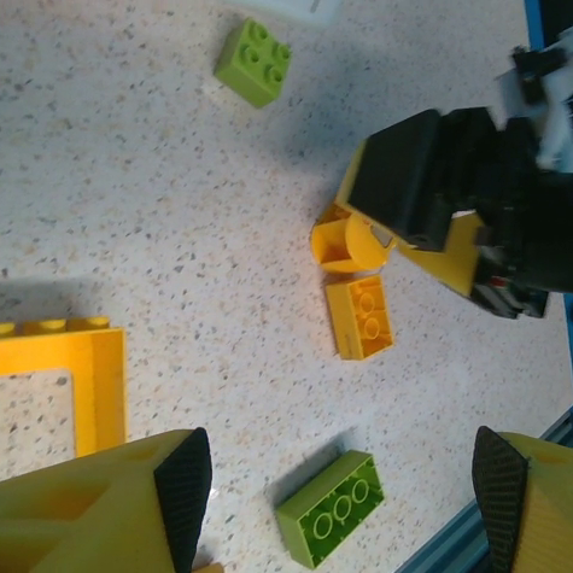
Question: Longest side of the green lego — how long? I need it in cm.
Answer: 7

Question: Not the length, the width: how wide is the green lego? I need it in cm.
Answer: 4

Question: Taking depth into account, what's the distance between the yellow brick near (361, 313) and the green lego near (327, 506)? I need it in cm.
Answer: 11

